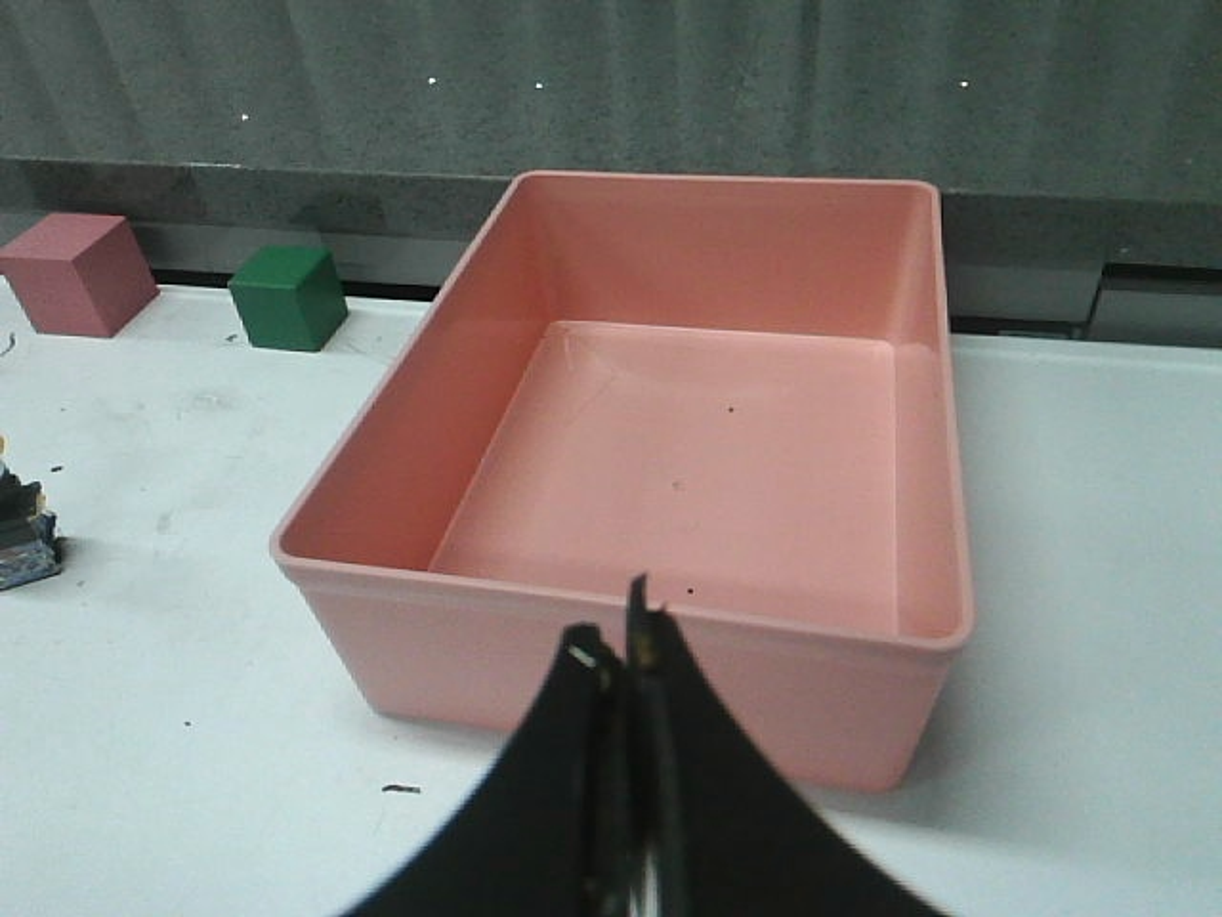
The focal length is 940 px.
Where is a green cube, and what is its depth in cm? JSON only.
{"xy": [287, 291], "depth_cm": 58.6}
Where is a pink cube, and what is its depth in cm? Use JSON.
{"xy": [83, 281], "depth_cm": 61.7}
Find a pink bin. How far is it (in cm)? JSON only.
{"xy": [680, 381], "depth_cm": 55.9}
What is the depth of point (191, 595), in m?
0.46
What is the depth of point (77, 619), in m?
0.45
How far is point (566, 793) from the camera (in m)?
0.08
